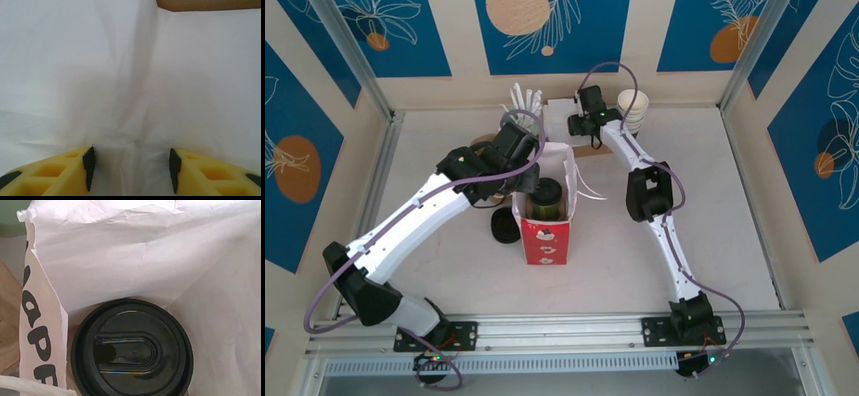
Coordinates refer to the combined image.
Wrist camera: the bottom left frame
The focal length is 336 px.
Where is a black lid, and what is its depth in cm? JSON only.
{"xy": [132, 357], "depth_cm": 23.3}
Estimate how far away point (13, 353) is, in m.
0.267
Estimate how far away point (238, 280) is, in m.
0.191
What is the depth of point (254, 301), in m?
0.183
